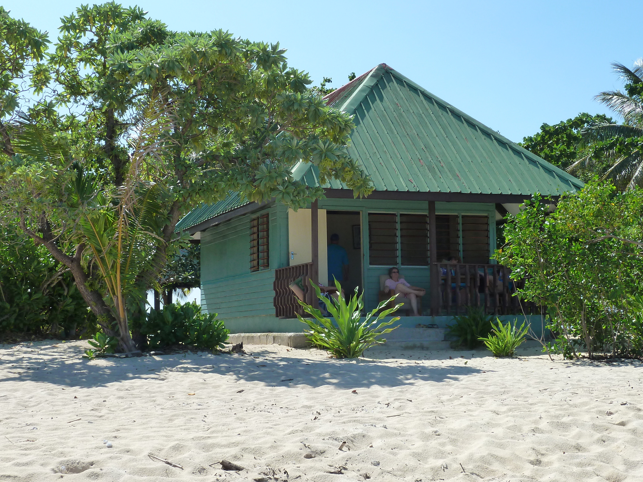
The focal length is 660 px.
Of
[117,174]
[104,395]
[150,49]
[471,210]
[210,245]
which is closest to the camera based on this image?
[104,395]

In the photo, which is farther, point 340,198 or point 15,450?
point 340,198

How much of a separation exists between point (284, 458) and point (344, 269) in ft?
30.3

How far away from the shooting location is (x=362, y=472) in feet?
12.4

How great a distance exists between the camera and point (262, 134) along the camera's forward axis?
971 cm

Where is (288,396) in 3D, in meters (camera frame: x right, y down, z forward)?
(-0.30, 1.43, 6.03)

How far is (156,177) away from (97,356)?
2.57 m

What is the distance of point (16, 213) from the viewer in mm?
8626

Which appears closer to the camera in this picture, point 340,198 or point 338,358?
point 338,358

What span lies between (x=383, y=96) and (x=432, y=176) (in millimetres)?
3015

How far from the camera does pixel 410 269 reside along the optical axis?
13027 mm

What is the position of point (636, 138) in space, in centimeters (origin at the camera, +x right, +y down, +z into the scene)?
(1260, -411, 2599)

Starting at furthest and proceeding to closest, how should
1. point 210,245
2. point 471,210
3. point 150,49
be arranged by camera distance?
point 210,245 > point 471,210 > point 150,49

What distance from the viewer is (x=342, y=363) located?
8204 mm

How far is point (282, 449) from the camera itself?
4075 mm

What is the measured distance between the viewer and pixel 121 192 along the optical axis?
9.16m

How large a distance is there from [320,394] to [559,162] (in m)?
25.6

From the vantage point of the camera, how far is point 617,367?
26.0 ft

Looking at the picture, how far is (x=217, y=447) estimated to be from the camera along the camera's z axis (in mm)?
4118

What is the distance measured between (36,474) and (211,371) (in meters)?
4.20

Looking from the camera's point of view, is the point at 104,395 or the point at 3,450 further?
the point at 104,395

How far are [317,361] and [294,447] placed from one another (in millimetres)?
4320

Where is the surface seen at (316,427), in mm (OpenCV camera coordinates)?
(-36, 1326, 4669)
